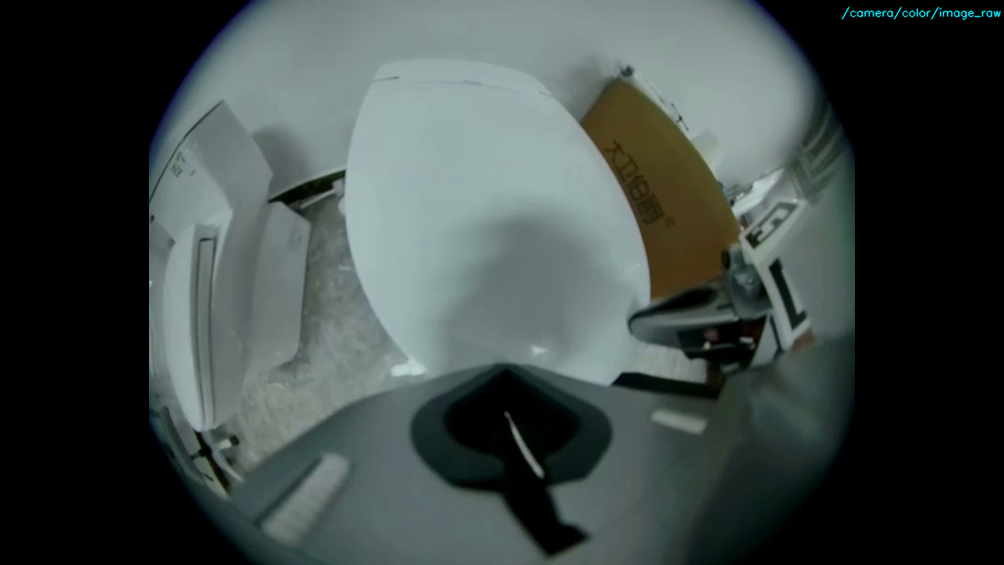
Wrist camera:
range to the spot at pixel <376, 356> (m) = 0.45
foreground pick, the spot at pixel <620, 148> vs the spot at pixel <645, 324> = spot at pixel <645, 324>
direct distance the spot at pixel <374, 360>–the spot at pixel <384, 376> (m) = 0.06
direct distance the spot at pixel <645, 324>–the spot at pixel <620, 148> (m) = 0.66
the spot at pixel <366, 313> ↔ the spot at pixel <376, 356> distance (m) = 0.15
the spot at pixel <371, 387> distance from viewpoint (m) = 0.42
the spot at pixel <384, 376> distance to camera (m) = 0.44
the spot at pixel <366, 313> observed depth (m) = 0.47
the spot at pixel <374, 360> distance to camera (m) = 0.44
